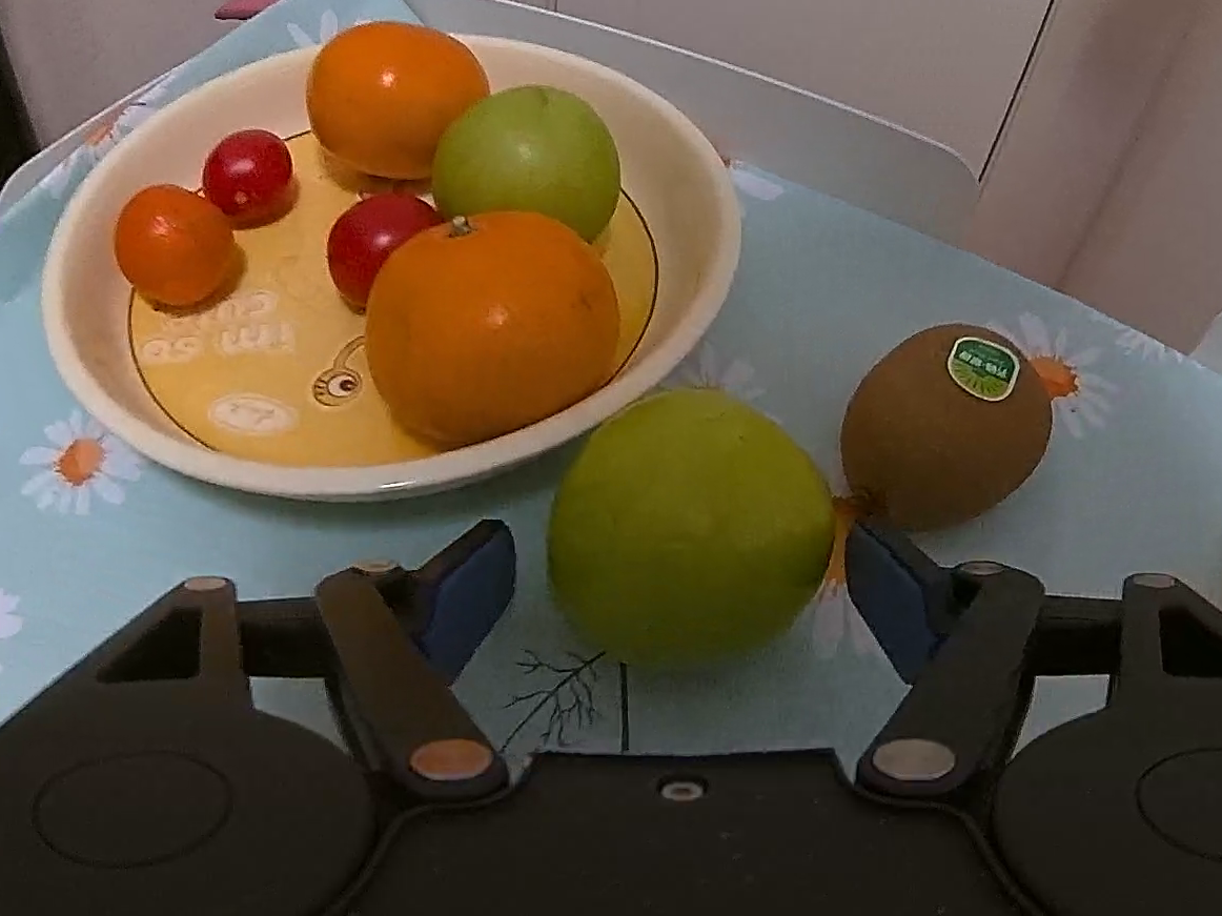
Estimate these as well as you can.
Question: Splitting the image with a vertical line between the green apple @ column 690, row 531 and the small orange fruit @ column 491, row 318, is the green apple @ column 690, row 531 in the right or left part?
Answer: right

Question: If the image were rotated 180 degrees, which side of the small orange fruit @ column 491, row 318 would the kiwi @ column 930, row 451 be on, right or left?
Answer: left

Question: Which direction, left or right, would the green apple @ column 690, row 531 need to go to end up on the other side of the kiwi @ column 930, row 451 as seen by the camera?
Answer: right

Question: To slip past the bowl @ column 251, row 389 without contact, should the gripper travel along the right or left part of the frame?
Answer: right

